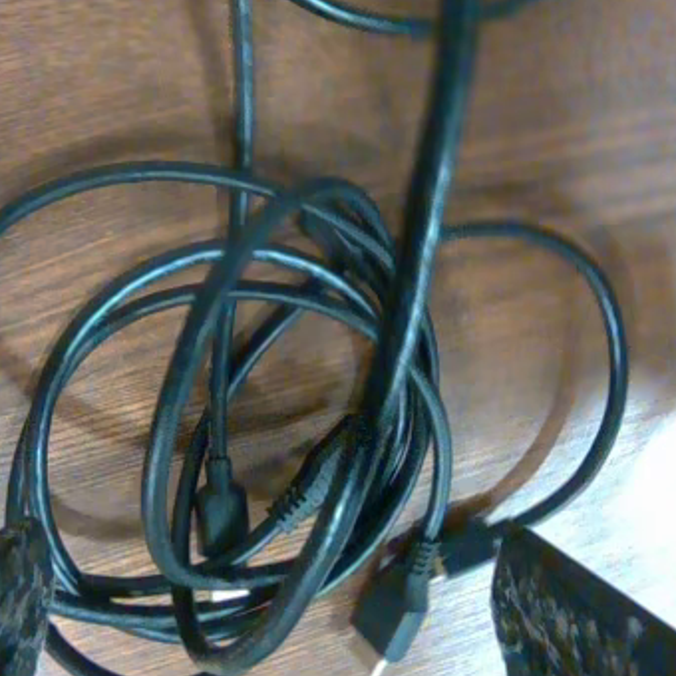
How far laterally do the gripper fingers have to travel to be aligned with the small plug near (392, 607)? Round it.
Right 0.04 m.

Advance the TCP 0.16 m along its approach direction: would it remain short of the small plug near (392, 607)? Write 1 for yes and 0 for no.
0

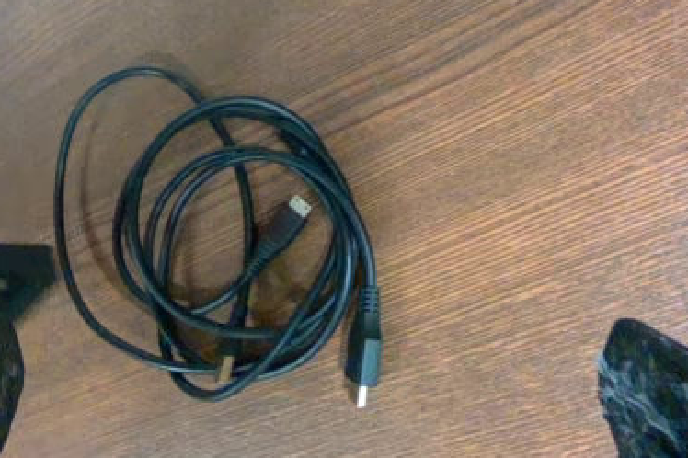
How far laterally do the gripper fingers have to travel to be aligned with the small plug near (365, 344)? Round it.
Right 0.02 m.

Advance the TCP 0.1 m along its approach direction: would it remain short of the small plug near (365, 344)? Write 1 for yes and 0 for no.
1

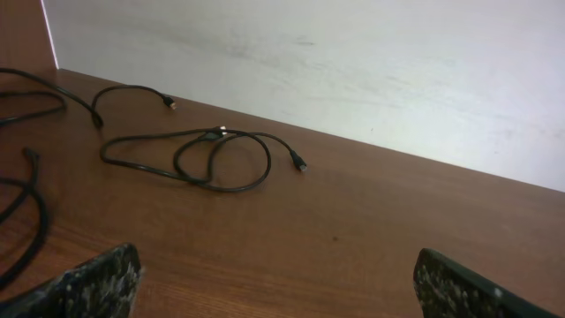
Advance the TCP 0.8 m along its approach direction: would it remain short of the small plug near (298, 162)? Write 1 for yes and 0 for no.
0

